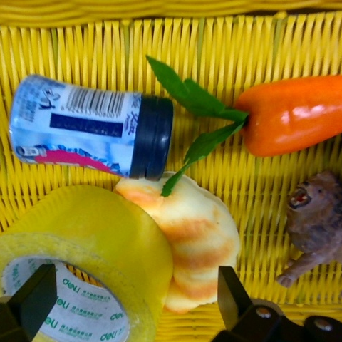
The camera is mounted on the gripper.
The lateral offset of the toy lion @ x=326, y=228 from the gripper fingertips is 12 centimetres right.
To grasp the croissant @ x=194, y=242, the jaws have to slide right.
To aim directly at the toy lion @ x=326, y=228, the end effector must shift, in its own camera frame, up.
